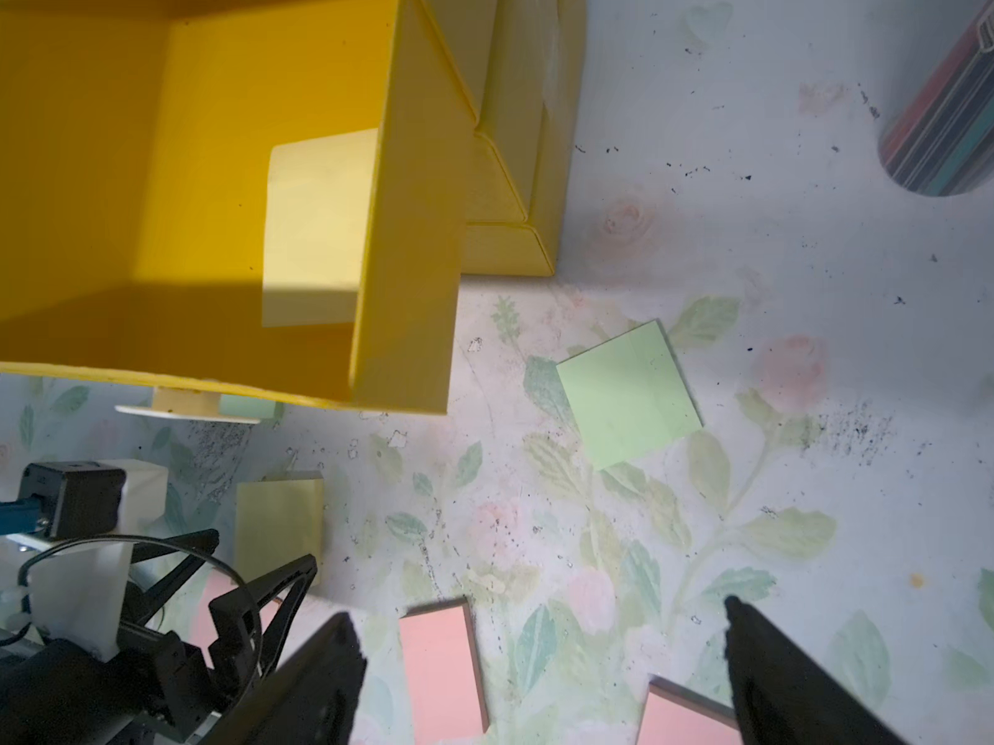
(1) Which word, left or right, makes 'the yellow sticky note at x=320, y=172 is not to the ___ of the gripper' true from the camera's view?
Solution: Right
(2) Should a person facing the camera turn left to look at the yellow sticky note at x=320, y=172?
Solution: No
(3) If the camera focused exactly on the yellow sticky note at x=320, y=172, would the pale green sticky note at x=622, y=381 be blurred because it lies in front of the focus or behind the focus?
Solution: Behind the focus
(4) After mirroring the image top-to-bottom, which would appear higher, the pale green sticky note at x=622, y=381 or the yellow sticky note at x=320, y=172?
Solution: The pale green sticky note
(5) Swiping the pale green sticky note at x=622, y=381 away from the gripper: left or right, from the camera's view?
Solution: Right
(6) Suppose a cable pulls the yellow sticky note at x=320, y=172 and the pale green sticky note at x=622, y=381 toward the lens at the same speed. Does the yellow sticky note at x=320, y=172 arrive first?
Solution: Yes
